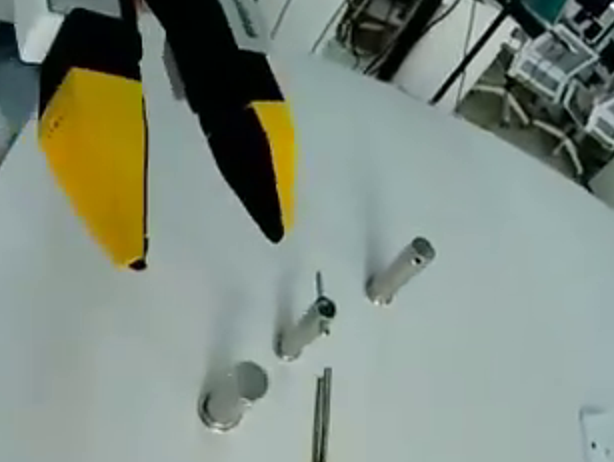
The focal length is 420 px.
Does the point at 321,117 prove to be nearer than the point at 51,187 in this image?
No

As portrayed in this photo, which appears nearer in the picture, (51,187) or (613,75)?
(51,187)

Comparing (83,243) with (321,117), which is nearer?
(83,243)

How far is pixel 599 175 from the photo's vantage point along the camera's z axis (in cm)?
289.3

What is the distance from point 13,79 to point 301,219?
606 mm

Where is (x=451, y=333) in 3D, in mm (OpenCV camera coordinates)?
(123, 84, 339)

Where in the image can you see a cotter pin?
(321,411)

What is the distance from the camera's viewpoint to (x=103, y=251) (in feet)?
0.85

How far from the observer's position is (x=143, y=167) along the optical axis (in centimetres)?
9.5

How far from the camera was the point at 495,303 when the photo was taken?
1.270 ft

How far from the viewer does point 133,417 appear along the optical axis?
0.672 feet

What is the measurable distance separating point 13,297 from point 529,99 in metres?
3.55

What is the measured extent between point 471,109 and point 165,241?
104.52 inches

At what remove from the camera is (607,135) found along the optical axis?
2.67 m

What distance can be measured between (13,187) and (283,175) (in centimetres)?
24.1

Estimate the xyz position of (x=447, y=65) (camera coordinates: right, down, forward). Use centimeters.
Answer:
(70.1, -85.7, 195.5)

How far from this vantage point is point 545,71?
2378 mm

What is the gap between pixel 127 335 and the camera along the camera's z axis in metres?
0.23
